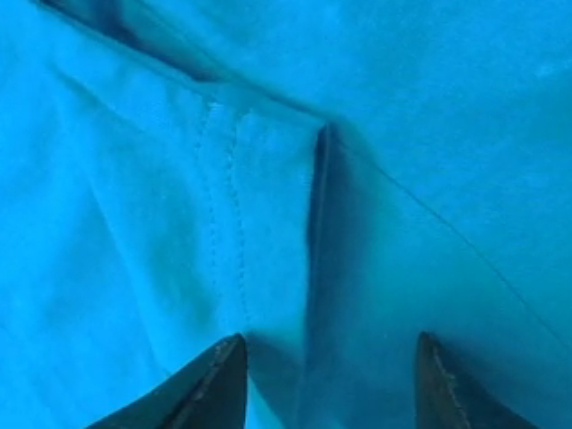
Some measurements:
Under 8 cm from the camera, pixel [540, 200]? no
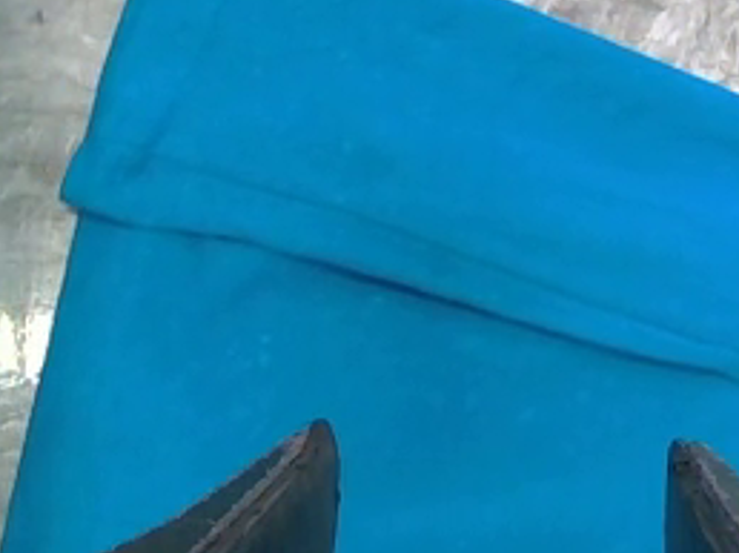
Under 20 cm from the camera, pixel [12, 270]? no
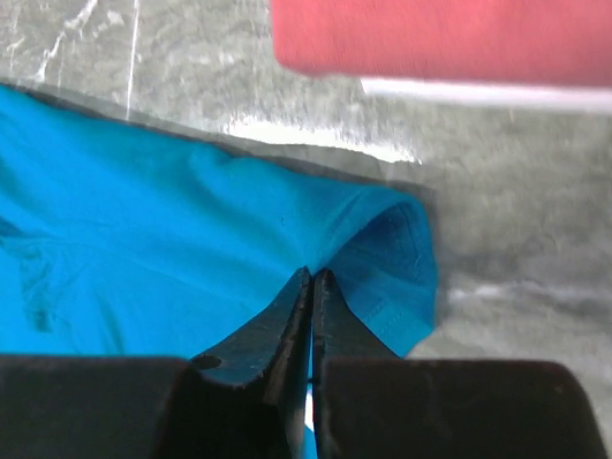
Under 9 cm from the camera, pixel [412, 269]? no
